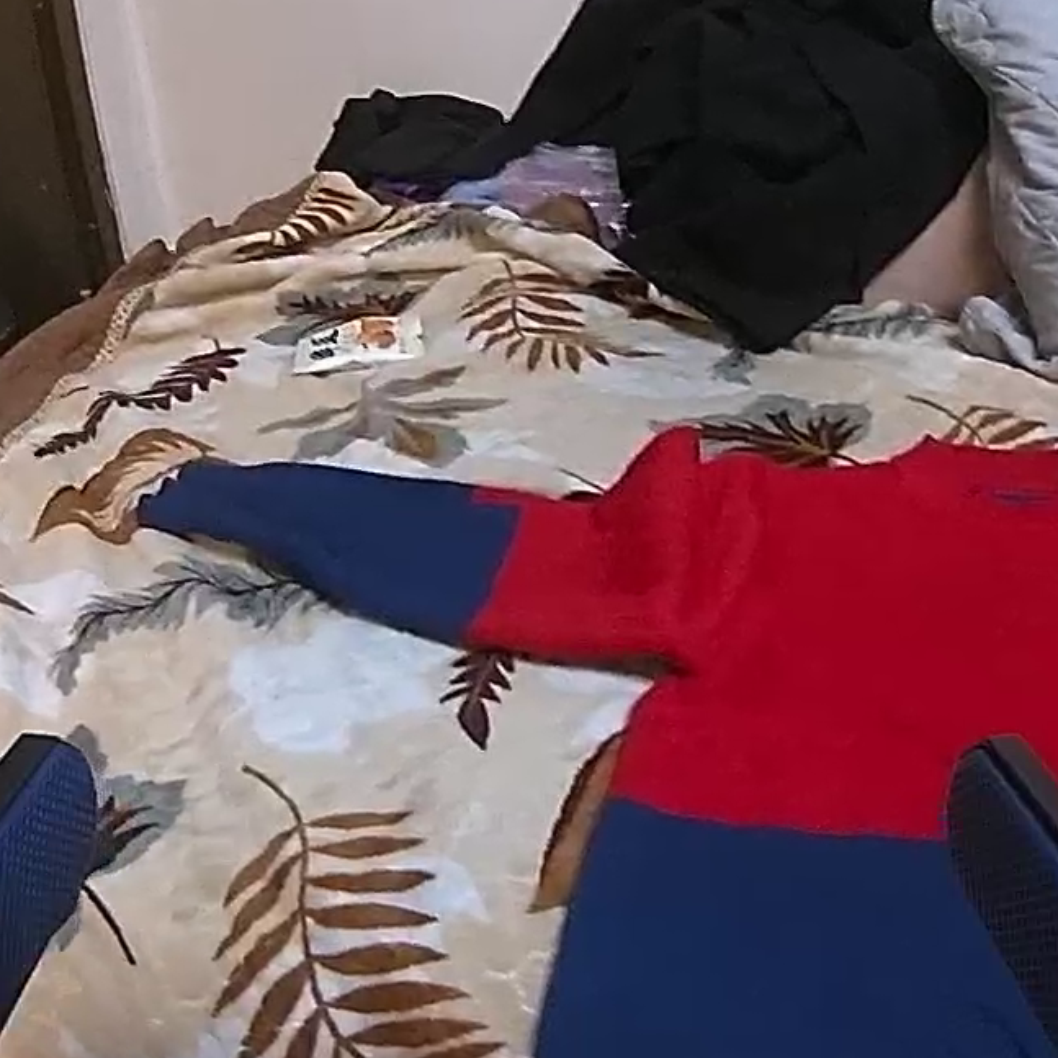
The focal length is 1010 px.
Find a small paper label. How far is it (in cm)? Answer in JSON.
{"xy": [376, 337], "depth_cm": 78.8}
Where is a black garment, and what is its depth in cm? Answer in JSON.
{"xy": [785, 115], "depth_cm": 80.7}
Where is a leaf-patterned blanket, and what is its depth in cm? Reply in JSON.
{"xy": [295, 972], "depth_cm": 34.2}
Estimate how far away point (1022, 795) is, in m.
0.095
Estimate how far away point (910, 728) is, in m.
0.414
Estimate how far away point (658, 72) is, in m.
0.894
